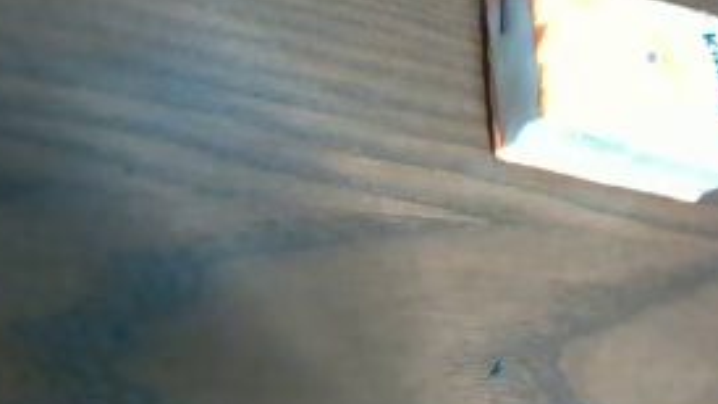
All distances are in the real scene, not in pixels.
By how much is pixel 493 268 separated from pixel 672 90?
7.0cm

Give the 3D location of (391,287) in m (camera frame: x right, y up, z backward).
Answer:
(0.008, -0.020, -0.206)

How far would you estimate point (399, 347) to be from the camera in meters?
0.20

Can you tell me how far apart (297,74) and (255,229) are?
42 mm

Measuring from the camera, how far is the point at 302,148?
0.21m

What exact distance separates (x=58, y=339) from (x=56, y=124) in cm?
4.5

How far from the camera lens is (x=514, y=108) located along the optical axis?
0.22 metres

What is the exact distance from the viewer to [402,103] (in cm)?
22.4

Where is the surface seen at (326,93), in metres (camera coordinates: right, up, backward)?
(-0.008, 0.028, -0.214)

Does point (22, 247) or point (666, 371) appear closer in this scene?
point (22, 247)

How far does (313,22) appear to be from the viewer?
0.22 metres

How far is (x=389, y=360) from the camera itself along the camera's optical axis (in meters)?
0.20

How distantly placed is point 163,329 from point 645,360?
13.2cm

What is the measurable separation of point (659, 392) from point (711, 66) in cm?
9.2

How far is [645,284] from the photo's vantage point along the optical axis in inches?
9.62

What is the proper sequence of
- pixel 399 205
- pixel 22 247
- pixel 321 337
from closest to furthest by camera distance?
pixel 22 247 < pixel 321 337 < pixel 399 205

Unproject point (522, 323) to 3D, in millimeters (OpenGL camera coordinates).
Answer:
(41, -30, -221)

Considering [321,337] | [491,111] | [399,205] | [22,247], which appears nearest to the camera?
[22,247]

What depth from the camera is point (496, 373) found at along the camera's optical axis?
0.21 metres

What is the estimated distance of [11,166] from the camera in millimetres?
173

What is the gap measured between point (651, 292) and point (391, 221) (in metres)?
0.08

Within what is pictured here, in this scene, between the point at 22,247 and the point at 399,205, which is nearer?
the point at 22,247
